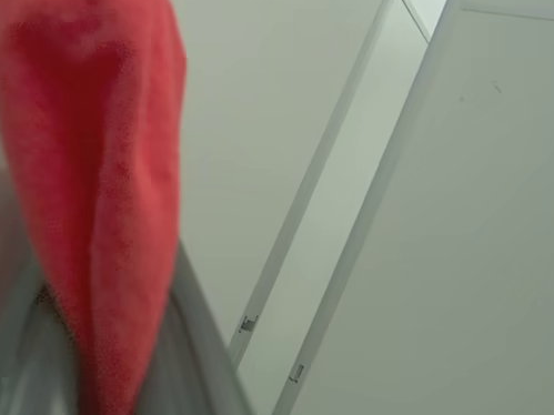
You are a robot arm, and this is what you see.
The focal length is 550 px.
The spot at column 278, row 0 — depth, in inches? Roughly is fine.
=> Around 37 in.
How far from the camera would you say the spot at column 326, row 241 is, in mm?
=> Around 1190 mm.
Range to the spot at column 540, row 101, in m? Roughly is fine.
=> Around 1.03 m.
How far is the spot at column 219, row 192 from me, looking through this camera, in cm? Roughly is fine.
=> Around 96 cm.
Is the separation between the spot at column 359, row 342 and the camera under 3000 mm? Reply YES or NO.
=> YES.
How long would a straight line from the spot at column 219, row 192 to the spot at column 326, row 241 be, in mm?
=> Around 311 mm.
